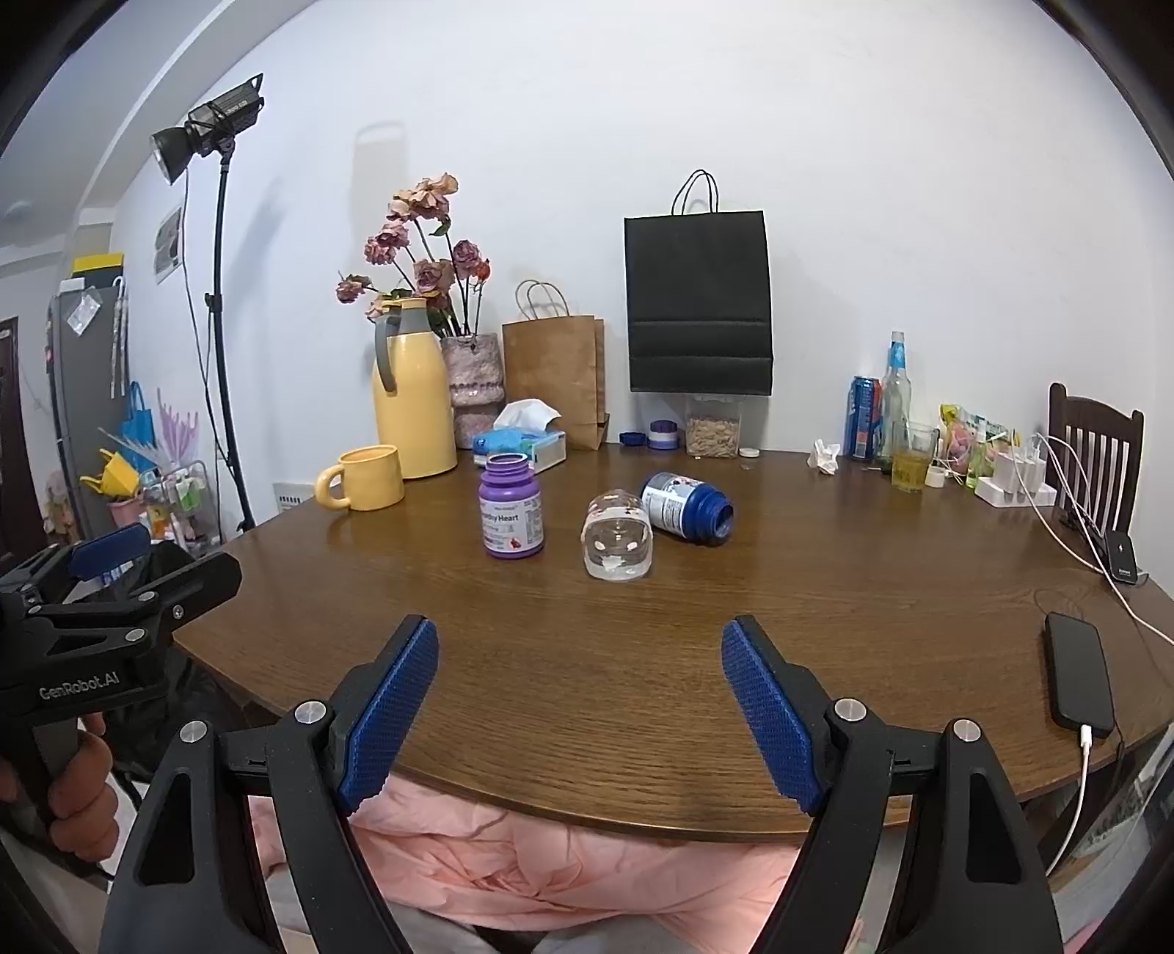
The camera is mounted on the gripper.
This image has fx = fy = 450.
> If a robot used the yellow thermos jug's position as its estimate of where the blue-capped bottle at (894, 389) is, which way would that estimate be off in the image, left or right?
left
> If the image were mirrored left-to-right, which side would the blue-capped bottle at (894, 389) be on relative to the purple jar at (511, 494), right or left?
left
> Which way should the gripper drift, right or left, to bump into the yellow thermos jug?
left
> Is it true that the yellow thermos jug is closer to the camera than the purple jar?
no
